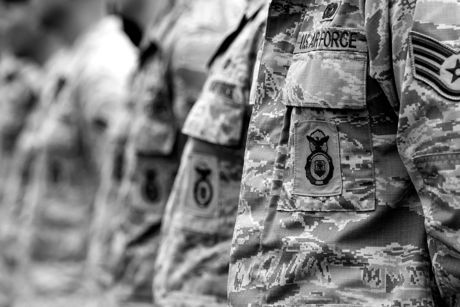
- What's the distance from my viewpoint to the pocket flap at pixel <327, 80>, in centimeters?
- The pocket flap at pixel <327, 80> sits about 105.1 cm away.
